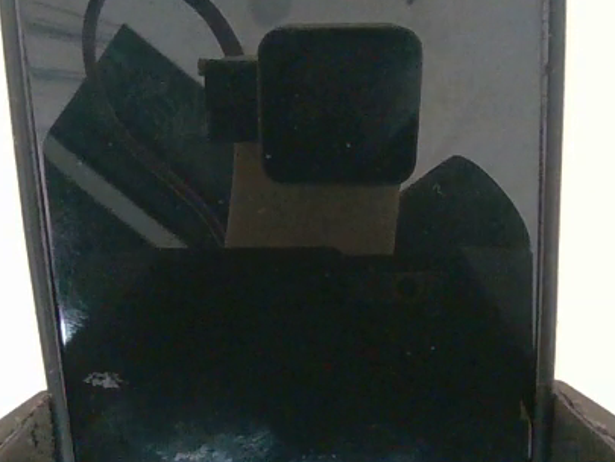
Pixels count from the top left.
How far is the spot at [535, 84] from where the picture was taken (m)? Reply in plain English. The spot at [535, 84] sits about 0.081 m away.
Is the spot at [503, 61] more than 0.04 m from where the picture was taken? (yes/no) Yes
Estimate the distance from the camera to the spot at [468, 438]. (in m) Reply in plain English. 0.088 m, roughly.
distance from camera to the spot at [123, 94] (m)? Reply in plain English. Estimated at 0.080 m.
camera to the spot at [35, 113] distance pls
(in m) Reply in plain English. Somewhere near 0.080 m.
What's the range from the camera to the spot at [97, 259] (m)? Reply in plain English. About 0.083 m.
Along the viewing direction, how far away is the spot at [255, 458] (m)? Reply in plain English. The camera is 0.088 m from the spot at [255, 458].
Determine the distance from the spot at [35, 113] to the spot at [535, 84]. (in m) Reply in plain English. I get 0.069 m.
